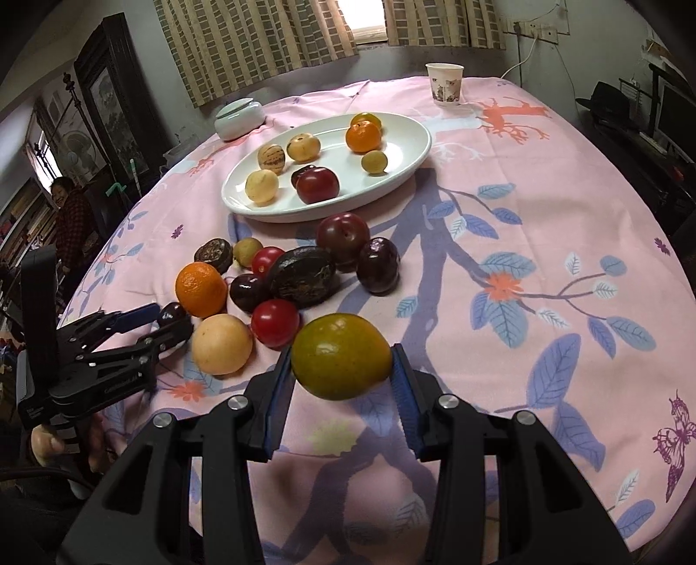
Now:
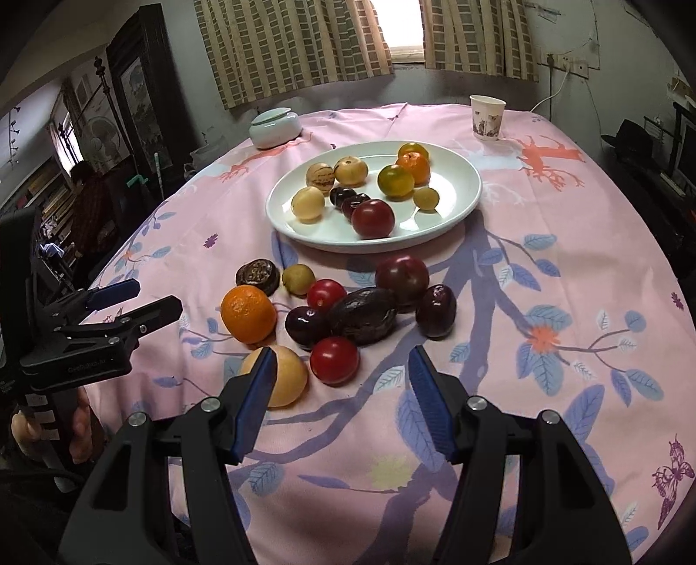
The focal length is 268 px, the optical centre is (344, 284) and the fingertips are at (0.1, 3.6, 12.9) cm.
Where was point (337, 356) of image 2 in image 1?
[275, 317]
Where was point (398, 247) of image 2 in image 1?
[342, 209]
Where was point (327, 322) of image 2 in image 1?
[266, 286]
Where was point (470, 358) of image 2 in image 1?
[418, 311]
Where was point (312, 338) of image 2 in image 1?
[254, 303]
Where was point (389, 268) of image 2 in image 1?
[326, 227]
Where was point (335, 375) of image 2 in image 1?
[275, 337]
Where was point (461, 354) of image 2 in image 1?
[408, 308]
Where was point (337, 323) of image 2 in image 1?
[272, 284]
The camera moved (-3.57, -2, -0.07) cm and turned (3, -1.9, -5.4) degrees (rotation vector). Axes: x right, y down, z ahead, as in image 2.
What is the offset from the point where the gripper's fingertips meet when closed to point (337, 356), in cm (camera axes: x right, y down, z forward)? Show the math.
In image 1: (275, 317)
Lens distortion: small
With the camera's turn undone = (275, 317) rotated by (-3, 1.9, 5.4) degrees = (280, 325)
Disparity in x = 280 - 337 = -57 px
Pixels from centre = 280 - 344 = -64 px
Depth = (focal length · move right - pixels from centre · move ahead) / disparity = (268 · (-3.57) - (-64) · (-0.07)) / (-57) = (-956.76 - 4.48) / (-57) = -961.24 / (-57) = 16.9 cm
Right of the camera ≈ -0.5 cm
Down from the camera ≈ 4.7 cm
Offset = (right, down, depth) - fingertips = (-0.5, 4.7, 16.9) - (0.1, 3.6, 12.9) = (-0.6, 1.1, 4.0) cm
Is that point where the fingertips would close? no
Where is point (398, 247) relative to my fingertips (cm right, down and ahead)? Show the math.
In image 1: (342, 209)
Lens distortion: small
With the camera's turn undone = (342, 209) rotated by (-3, 1.9, 5.4) degrees = (357, 224)
Disparity in x = 357 - 398 = -41 px
Pixels from centre = 357 - 344 = 13 px
Depth = (focal length · move right - pixels from centre · move ahead) / disparity = (268 · (-3.57) - 13 · (-0.07)) / (-41) = (-956.76 - (-0.91)) / (-41) = -955.85 / (-41) = 23.3 cm
Right of the camera = (x - centre x) · depth / focal length = (398 - 344) · 23.3 / 268 = 4.7 cm
Down from the camera = (y - centre y) · depth / focal length = (247 - 284) · 23.3 / 268 = -3.2 cm
Offset = (right, down, depth) - fingertips = (4.7, -3.2, 23.3) - (0.1, 3.6, 12.9) = (4.6, -6.8, 10.4) cm
Is that point where the fingertips would close? no
